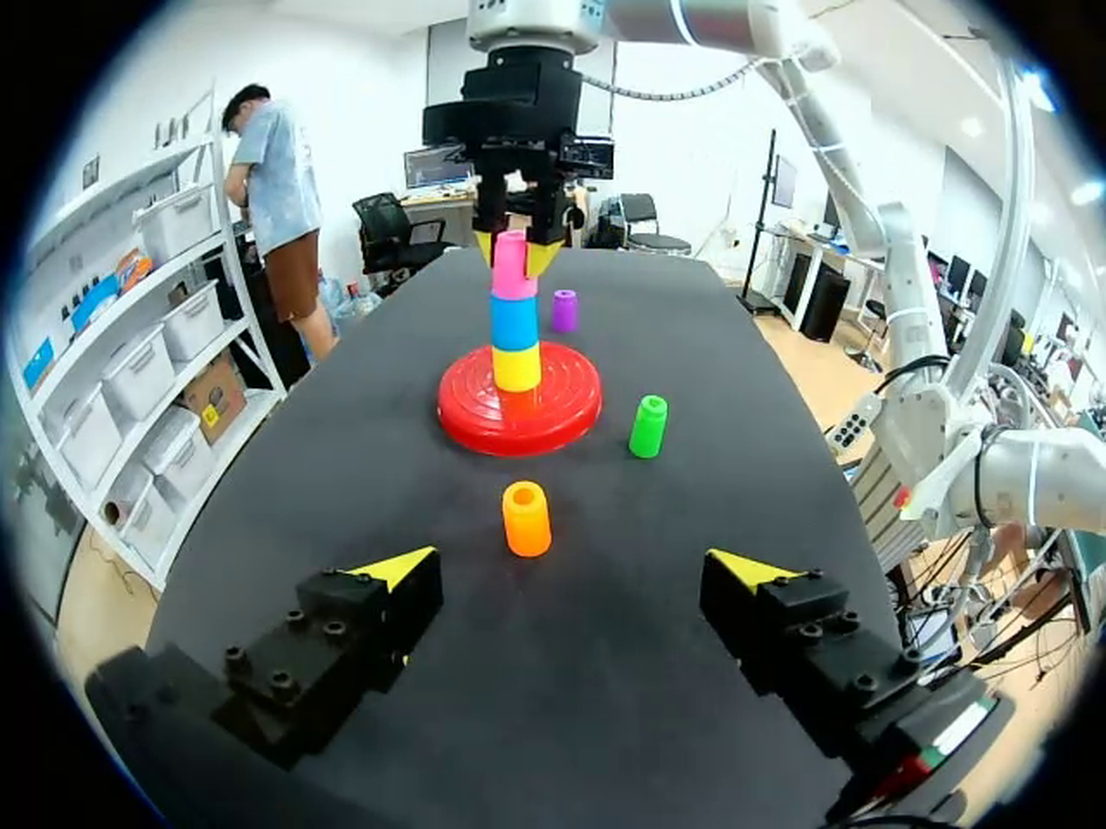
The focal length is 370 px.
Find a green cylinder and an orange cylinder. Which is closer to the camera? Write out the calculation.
Green cylinder: pixel (647, 436), depth ≈ 31.0 cm
Orange cylinder: pixel (524, 499), depth ≈ 23.4 cm
Comparison: 23.4 < 31.0
Answer: orange cylinder
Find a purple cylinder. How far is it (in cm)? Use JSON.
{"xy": [565, 310], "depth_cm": 48.2}
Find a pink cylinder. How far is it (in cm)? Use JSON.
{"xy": [508, 272], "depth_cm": 28.2}
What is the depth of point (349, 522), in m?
0.257
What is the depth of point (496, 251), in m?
0.274
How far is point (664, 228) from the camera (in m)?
3.074
